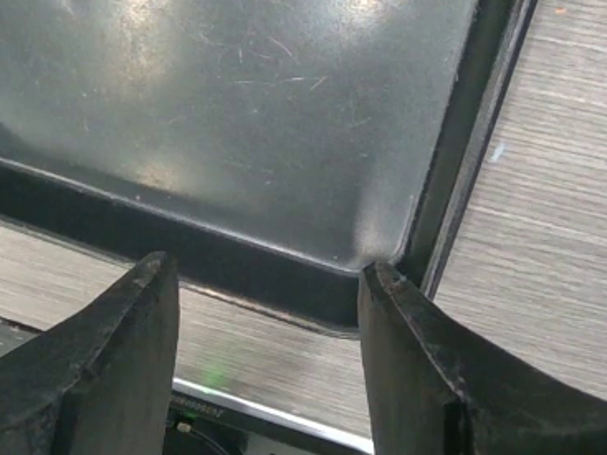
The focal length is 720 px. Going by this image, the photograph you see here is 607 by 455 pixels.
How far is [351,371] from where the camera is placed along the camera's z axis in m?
0.343

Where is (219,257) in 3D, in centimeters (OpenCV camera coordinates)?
(-3.6, 1.2, 30.7)

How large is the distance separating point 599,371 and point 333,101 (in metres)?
0.154

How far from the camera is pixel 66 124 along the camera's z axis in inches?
11.93

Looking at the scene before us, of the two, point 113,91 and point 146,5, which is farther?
point 113,91

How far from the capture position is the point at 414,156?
259mm

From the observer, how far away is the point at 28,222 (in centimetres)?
31.5

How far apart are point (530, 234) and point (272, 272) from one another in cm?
10.5

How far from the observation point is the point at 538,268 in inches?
10.73

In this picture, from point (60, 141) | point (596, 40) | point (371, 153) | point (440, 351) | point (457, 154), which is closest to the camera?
point (440, 351)

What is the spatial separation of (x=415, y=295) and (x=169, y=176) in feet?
0.654

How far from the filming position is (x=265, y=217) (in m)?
0.299

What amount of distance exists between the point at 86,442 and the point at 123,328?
0.083ft

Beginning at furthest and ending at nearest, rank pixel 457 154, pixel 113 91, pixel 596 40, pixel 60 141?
pixel 60 141 → pixel 113 91 → pixel 457 154 → pixel 596 40

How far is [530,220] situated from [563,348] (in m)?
0.064

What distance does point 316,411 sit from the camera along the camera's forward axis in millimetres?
372

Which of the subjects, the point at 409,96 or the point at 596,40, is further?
the point at 409,96

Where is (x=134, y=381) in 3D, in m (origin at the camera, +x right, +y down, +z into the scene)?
(-0.024, 0.022, 0.103)

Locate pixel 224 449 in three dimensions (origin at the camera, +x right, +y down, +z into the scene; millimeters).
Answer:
(-43, 118, 390)

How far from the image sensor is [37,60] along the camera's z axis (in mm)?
286

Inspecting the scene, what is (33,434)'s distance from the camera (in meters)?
0.063

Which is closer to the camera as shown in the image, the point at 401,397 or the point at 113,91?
the point at 401,397

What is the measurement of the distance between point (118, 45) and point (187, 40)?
0.101 ft
